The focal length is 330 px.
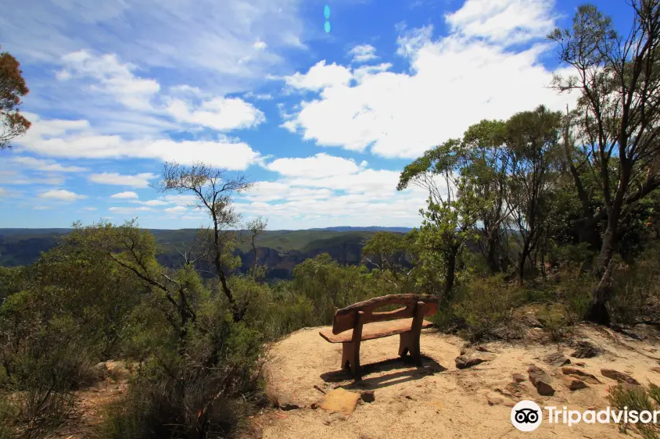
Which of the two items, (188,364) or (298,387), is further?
(298,387)

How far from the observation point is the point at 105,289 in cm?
892

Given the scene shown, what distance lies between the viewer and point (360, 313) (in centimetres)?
484

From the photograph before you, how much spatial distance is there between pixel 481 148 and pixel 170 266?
494 inches

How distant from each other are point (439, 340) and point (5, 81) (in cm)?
1301

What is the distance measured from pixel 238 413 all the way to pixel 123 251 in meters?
4.11

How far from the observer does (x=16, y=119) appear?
9.56m

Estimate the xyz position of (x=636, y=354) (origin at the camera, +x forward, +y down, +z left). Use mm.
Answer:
(4917, 2018, -4595)

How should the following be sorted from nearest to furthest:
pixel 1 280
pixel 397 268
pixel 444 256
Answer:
pixel 444 256 < pixel 1 280 < pixel 397 268

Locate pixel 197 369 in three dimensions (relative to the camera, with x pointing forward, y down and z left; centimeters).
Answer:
(363, 163, 143)

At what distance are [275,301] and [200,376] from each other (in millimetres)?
6158

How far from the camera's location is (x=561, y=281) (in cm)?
858

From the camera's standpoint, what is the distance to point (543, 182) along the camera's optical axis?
1147 centimetres

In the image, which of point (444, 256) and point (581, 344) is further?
point (444, 256)

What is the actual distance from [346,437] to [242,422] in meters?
1.10

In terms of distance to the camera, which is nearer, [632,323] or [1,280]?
[632,323]

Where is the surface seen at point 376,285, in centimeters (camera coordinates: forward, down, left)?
(997, 198, -140)

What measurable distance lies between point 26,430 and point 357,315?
146 inches

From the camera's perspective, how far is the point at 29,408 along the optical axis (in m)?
3.39

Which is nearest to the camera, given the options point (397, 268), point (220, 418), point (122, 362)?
point (220, 418)

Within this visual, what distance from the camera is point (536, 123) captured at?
10.9 m

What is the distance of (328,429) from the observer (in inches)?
136

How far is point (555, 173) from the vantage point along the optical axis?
12267mm
